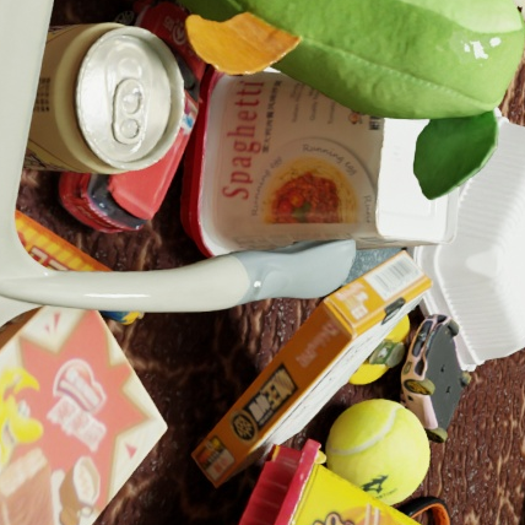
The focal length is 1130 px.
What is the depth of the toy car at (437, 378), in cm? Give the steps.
Edge pixels: (433, 315), (442, 442)
Actual size ≈ 8.6 cm
Size in pixels = sqrt((442 - 433)^2 + (442 - 315)^2) = 127 px
Depth = focal length * actual size / size in pixels = 1130 * 8.6 / 127 = 76.5 cm
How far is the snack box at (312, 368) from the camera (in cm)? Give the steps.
Edge pixels: (410, 256), (209, 482)
Actual size ≈ 16.1 cm
Size in pixels = sqrt((410 - 209)^2 + (482 - 256)^2) = 302 px
Depth = focal length * actual size / size in pixels = 1130 * 16.1 / 302 = 60.2 cm
